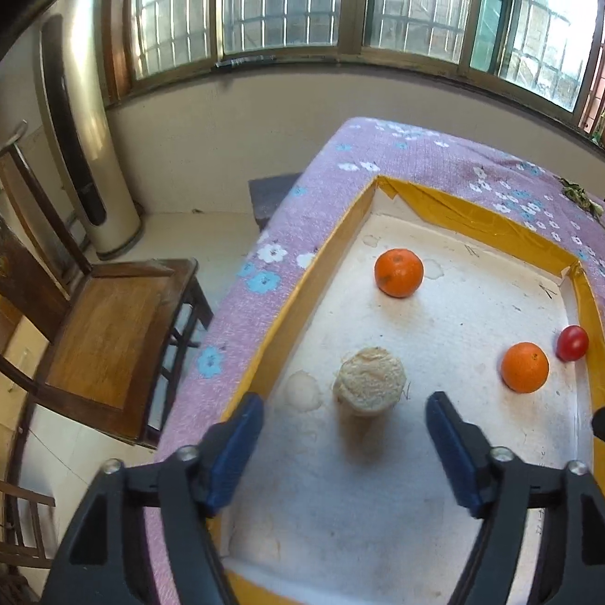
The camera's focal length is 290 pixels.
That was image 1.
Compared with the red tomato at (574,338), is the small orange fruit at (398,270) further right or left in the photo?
left
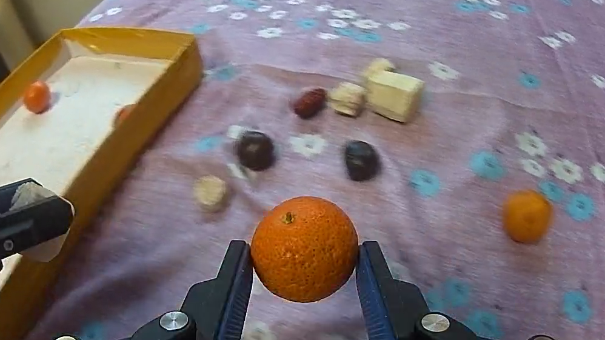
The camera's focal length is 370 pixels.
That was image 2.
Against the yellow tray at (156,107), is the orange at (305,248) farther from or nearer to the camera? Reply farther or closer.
closer
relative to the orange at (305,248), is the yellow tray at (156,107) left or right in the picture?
left
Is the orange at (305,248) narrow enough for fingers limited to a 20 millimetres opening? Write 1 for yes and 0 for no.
0
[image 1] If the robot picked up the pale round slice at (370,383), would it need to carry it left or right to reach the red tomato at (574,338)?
right
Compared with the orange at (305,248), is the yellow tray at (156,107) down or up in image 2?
up
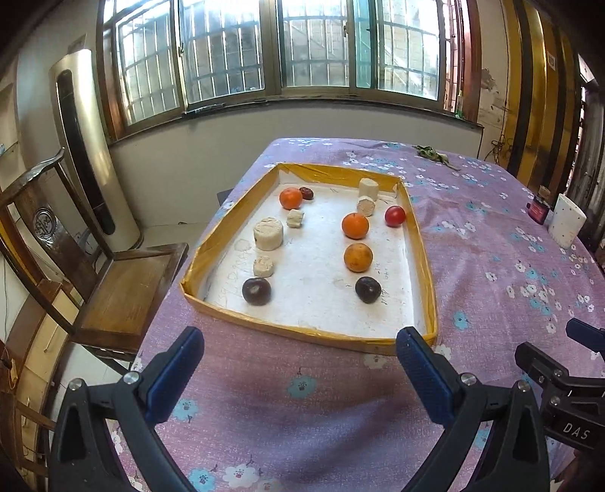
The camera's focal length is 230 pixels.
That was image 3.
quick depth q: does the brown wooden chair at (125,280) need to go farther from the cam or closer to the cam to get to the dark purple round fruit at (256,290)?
closer
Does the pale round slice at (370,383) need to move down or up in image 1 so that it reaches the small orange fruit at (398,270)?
up
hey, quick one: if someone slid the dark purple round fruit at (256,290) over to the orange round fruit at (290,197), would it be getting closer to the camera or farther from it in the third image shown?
farther
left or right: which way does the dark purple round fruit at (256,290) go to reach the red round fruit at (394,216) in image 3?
right
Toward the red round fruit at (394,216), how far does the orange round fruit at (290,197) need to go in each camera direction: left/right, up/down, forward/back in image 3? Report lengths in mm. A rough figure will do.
right: 147; down: 29; back: 30
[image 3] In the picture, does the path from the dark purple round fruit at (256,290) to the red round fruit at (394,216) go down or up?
up
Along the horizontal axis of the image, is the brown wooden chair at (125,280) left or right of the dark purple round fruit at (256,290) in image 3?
left
